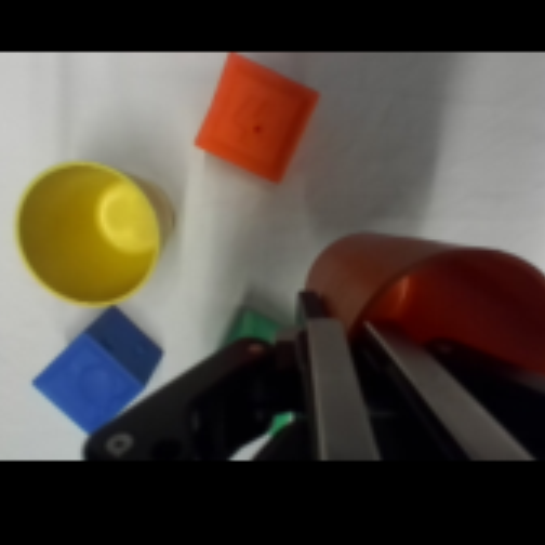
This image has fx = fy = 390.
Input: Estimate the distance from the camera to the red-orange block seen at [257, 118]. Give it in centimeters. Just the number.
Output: 21.8
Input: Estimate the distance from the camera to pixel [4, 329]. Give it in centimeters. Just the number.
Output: 29.7
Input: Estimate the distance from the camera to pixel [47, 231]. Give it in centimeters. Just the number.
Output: 22.4
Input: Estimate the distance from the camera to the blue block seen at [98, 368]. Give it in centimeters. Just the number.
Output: 25.4
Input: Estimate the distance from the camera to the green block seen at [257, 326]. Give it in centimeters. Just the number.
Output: 27.5
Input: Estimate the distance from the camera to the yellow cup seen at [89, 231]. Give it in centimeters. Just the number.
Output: 26.6
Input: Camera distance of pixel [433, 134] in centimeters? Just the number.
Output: 26.9
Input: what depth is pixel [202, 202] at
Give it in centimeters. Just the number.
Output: 27.6
